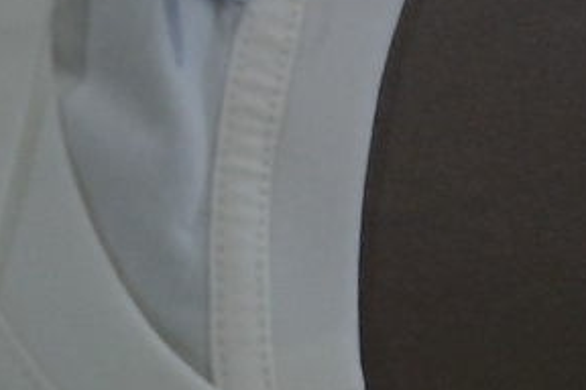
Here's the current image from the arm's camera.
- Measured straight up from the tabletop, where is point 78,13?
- Roughly 0.0 cm.
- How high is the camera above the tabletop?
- Roughly 17.7 cm.
